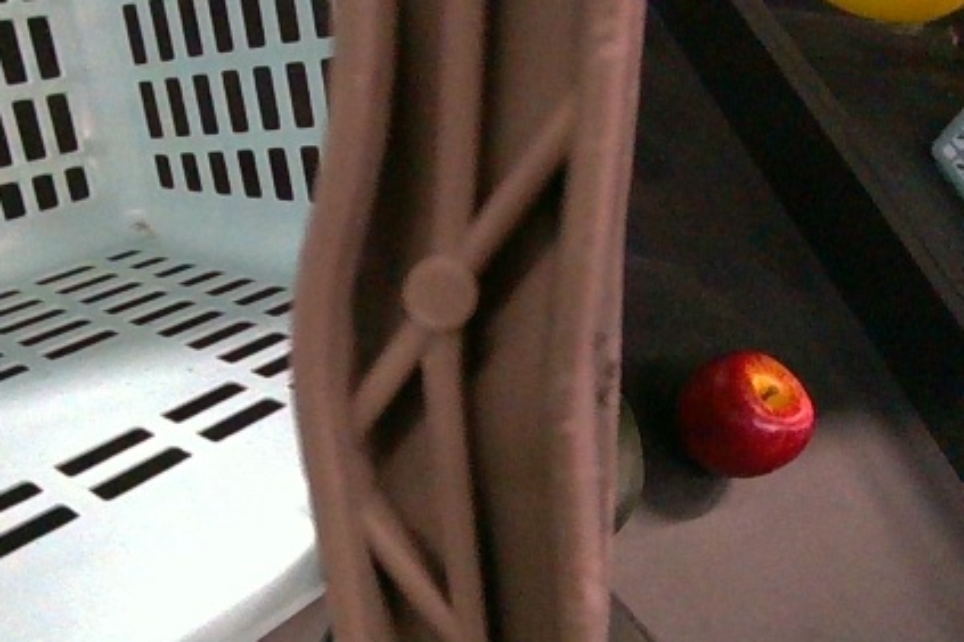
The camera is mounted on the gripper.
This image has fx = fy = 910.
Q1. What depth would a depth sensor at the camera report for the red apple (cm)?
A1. 55.3 cm.

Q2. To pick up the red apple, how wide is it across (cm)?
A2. 8.0 cm.

